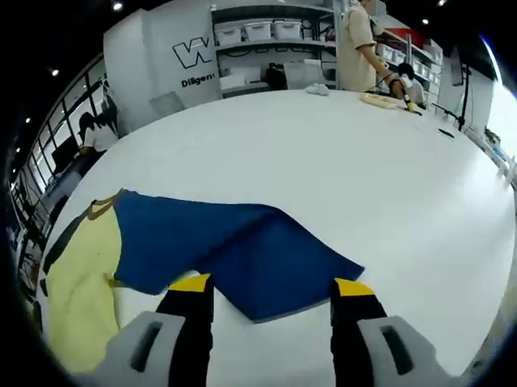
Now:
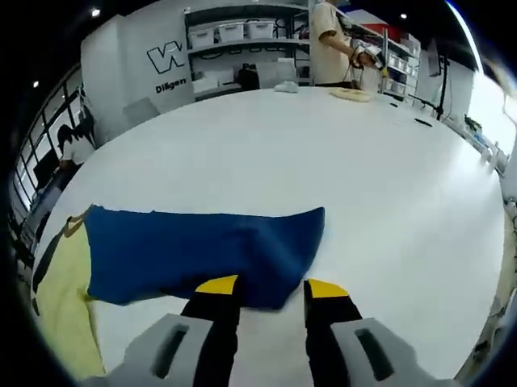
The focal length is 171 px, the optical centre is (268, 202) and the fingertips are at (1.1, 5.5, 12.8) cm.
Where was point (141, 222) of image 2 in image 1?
[175, 208]
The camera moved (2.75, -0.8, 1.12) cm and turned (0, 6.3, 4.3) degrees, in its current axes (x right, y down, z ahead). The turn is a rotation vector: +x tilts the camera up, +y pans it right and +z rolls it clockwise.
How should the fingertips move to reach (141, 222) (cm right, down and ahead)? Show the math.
Match in image 1: (175, 208)
Lens distortion: too large to triangulate
Estimated depth ≈ 17.7 cm
Right of the camera ≈ -16.5 cm
Down from the camera ≈ 2.6 cm
From the fingertips = (right, down, depth) - fingertips = (-16.5, 2.6, 17.7) - (1.1, 5.5, 12.8) = (-17.6, -2.9, 4.9) cm
Between the fingers? no
